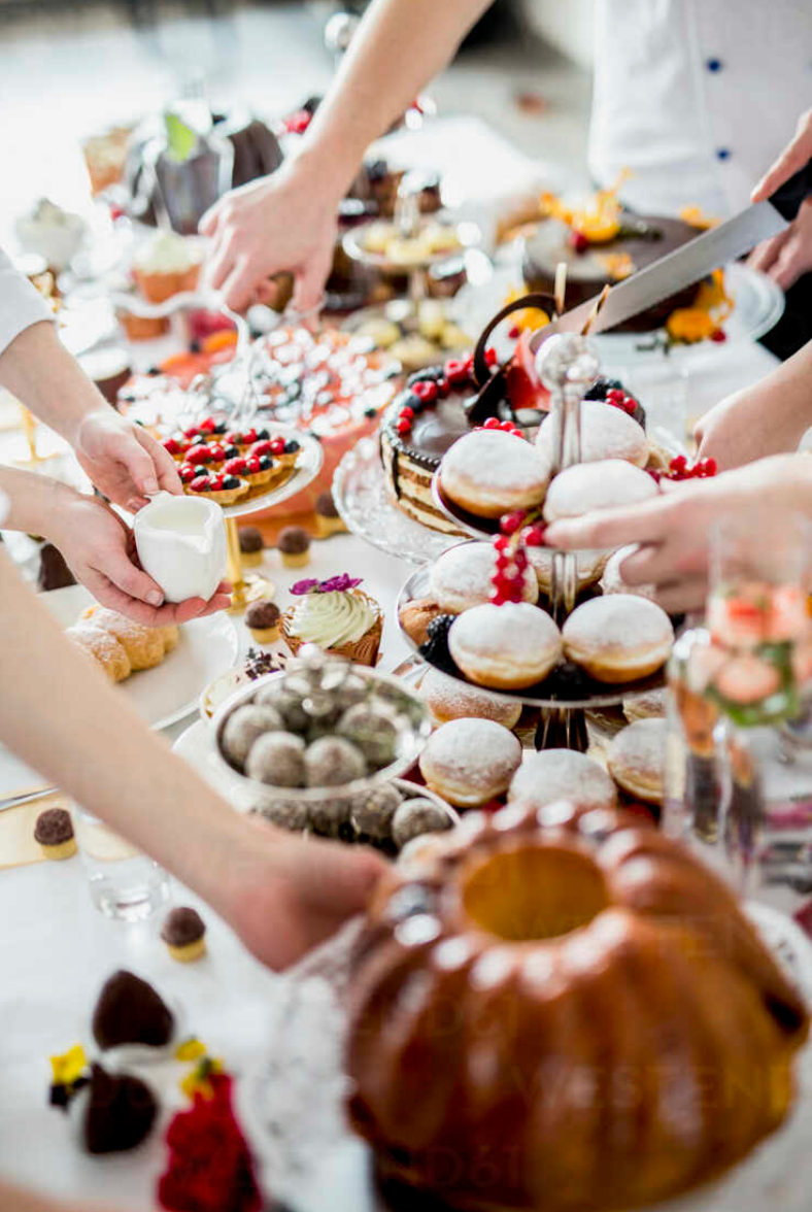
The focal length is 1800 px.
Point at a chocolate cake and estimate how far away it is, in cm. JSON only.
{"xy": [600, 260], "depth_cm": 188.9}
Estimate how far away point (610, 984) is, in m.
0.925
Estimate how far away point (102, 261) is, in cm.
222.2
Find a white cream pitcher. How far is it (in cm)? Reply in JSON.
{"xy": [182, 545], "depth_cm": 134.5}
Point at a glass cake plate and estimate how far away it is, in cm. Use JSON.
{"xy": [379, 509], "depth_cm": 156.7}
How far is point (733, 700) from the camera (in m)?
1.017
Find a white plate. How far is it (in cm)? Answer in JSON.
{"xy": [178, 666], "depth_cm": 147.4}
